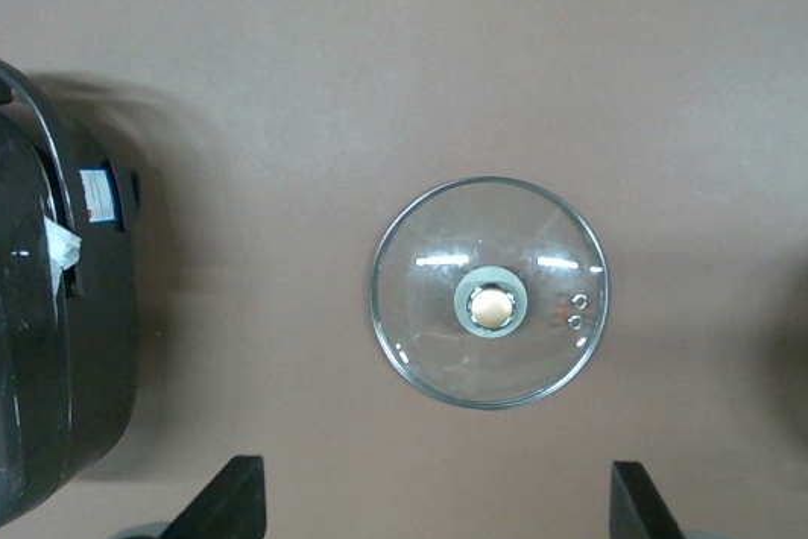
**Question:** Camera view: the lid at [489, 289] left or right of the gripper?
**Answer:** right

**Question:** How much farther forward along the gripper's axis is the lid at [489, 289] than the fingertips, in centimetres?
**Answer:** 38.3cm

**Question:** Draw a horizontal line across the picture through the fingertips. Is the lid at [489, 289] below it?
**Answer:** no

